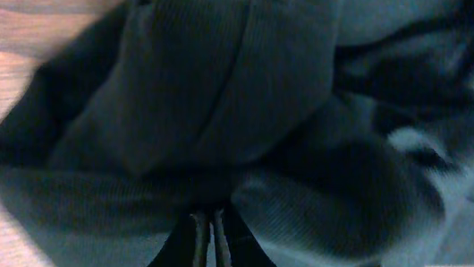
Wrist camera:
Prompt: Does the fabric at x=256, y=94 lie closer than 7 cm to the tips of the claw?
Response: yes

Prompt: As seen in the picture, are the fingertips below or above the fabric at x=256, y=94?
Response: below

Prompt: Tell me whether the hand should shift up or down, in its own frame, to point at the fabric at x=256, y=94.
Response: up

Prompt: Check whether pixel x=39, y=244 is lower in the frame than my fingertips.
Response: yes

